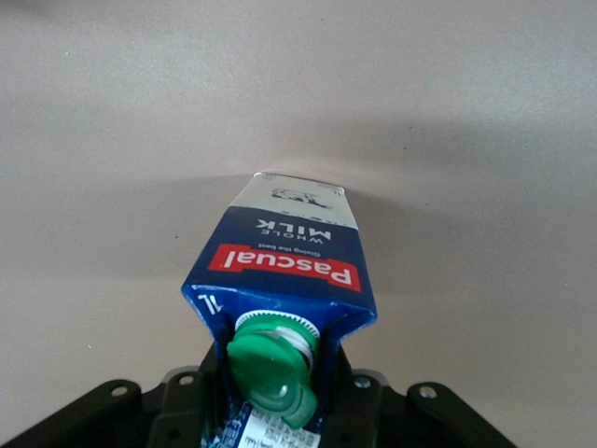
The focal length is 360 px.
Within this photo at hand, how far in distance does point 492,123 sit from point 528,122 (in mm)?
28

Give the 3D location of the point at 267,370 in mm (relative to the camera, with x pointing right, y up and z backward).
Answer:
(-11, -46, -117)

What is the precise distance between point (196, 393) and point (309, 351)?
0.123 feet

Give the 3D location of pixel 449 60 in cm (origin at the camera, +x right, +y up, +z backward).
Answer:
(11.1, 12.6, -27.0)

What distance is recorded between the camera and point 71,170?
0.991 ft

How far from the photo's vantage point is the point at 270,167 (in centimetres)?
29.9

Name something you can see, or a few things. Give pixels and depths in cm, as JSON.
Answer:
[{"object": "milk", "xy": [285, 267], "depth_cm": 14.2}]

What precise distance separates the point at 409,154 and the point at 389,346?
0.19m

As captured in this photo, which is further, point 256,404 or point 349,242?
point 349,242

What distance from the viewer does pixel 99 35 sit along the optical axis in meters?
0.27

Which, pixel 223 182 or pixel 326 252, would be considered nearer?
pixel 326 252

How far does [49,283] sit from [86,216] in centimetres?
8.3

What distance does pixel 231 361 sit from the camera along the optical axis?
0.12 metres

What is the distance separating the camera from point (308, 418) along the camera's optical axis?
0.12 meters

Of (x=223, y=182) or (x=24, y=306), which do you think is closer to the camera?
(x=223, y=182)

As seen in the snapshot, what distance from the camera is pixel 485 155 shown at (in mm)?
293

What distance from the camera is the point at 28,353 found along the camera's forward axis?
1.201 feet

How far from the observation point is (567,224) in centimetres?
31.2
